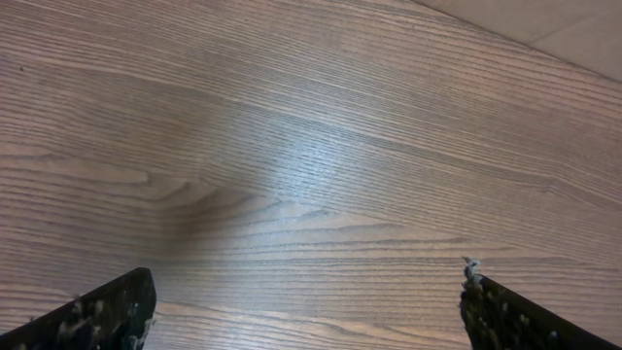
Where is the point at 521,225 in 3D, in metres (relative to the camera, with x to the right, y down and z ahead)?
(0.278, 0.066, 0.417)

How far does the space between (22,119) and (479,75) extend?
489 mm

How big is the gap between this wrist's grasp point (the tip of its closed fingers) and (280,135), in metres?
0.26

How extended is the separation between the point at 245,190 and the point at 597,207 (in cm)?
49.3

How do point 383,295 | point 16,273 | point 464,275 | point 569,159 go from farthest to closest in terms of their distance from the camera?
point 569,159
point 464,275
point 383,295
point 16,273

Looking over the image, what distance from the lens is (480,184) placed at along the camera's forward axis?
1.311 ft

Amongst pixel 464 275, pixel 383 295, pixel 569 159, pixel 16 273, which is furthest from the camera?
pixel 569 159

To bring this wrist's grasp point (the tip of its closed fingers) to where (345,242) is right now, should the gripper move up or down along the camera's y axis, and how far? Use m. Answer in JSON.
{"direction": "down", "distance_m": 0.042}

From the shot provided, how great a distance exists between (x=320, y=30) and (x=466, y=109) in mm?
203

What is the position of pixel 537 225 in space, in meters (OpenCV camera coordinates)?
(0.305, 0.067, 0.424)

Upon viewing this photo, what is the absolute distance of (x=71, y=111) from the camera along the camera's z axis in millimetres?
291

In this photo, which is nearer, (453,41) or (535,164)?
(453,41)

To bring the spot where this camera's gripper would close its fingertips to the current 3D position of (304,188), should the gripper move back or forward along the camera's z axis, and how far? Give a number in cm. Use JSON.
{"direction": "forward", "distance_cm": 25.1}

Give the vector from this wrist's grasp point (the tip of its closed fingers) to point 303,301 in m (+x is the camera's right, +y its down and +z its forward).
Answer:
(-0.009, 0.107, 0.256)

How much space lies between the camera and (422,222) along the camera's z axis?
0.38 meters

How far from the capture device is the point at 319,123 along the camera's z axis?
34.7 centimetres

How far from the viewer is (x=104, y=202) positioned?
300mm

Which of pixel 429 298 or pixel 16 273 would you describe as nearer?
pixel 16 273

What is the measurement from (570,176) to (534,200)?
70mm

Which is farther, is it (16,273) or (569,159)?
(569,159)

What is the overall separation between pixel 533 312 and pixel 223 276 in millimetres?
307

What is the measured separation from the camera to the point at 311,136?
34.6cm

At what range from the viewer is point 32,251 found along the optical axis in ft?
0.94

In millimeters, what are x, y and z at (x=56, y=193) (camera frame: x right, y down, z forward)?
(-238, 17, 290)

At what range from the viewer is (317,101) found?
1.134 feet

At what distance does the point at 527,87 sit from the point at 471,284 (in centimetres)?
42.4

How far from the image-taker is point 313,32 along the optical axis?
342 mm
